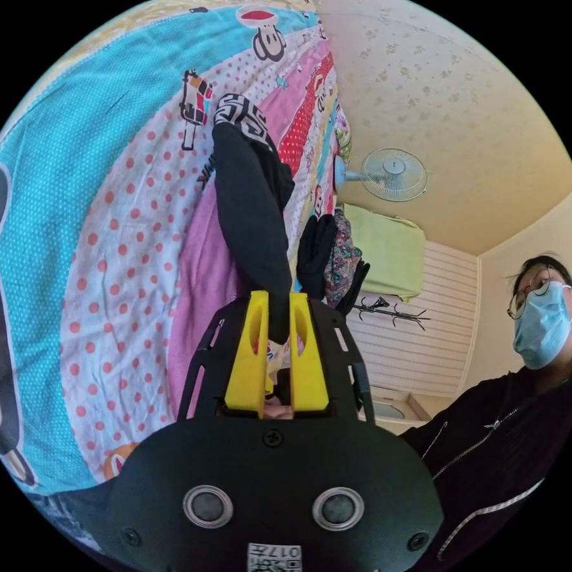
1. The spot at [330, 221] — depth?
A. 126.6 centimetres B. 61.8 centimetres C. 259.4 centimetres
B
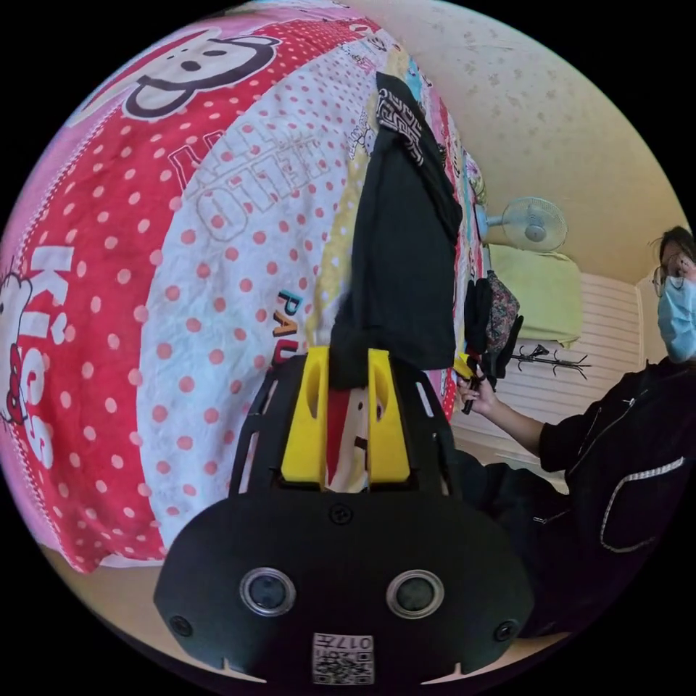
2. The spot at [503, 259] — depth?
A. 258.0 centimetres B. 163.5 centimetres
B
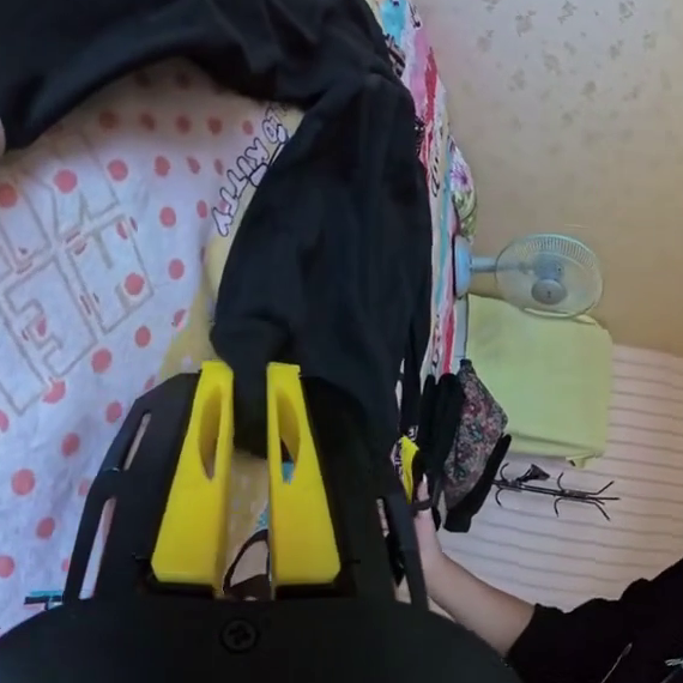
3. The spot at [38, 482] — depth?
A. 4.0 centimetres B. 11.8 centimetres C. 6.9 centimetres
C
